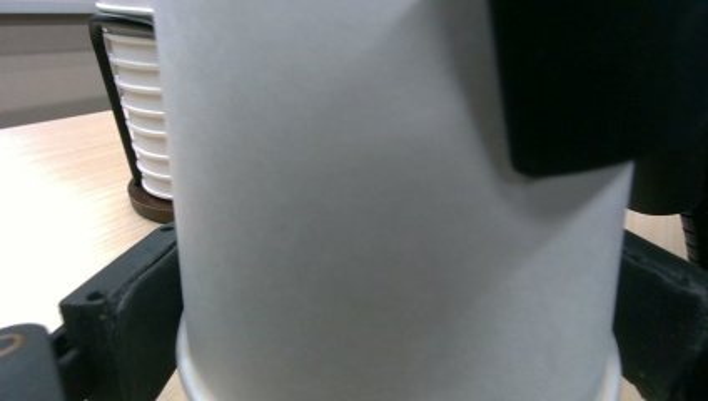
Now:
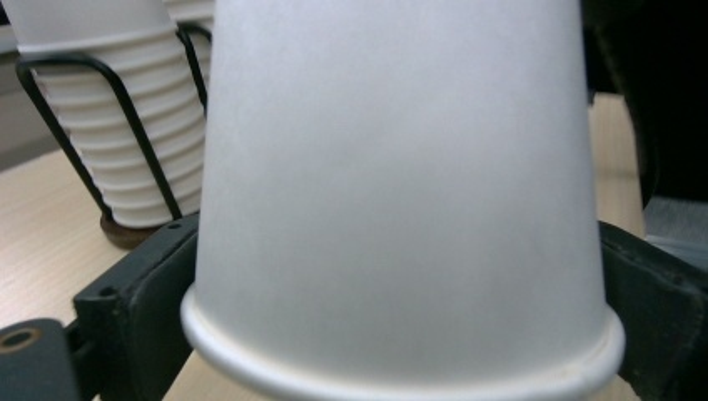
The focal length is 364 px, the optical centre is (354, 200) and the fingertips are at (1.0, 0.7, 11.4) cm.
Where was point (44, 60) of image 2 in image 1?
[116, 18]
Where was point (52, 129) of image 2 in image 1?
[107, 86]
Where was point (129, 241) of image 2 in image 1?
[150, 209]
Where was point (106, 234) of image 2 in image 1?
[130, 198]
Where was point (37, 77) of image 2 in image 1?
[105, 33]
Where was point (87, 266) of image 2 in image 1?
[106, 225]
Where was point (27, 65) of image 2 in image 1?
[99, 22]
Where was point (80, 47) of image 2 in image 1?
[148, 12]
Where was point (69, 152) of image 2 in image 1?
[117, 112]
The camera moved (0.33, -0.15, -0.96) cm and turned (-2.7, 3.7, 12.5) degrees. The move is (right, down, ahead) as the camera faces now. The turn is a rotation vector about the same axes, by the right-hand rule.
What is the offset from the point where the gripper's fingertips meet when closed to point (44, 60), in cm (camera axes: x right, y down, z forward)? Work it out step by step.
In image 1: (116, 18)
Lens distortion: small
Corrected for the turn = (116, 18) rotated by (2.7, -3.7, -12.5) degrees = (36, 50)
Shift in y = 50 - 60 = -10 px
Pixels from centre = 50 - 200 = -150 px
Depth = (focal length × move down - pixels from centre × move ahead) / shift = (364 × (-0.15) - (-150) × (-0.96)) / (-10) = (-54.6 - 144) / (-10) = -198.6 / (-10) = 19.9 cm
Right of the camera ≈ -17.1 cm
Down from the camera ≈ -7.7 cm
From the fingertips = (right, down, depth) - fingertips = (-17.1, -7.7, 19.9) - (1.0, 0.7, 11.4) = (-18.1, -8.4, 8.5) cm
Between the fingers? no
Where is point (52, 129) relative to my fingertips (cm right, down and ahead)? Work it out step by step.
In image 1: (107, 86)
Lens distortion: small
Corrected for the turn = (107, 86) rotated by (2.7, -3.7, -12.5) degrees = (45, 124)
Shift in x = 45 - 52 = -7 px, too small to triangulate
Depth ≈ 23.1 cm
Right of the camera ≈ -19.4 cm
Down from the camera ≈ -4.6 cm
From the fingertips = (right, down, depth) - fingertips = (-19.4, -4.6, 23.1) - (1.0, 0.7, 11.4) = (-20.4, -5.3, 11.7) cm
Between the fingers? no
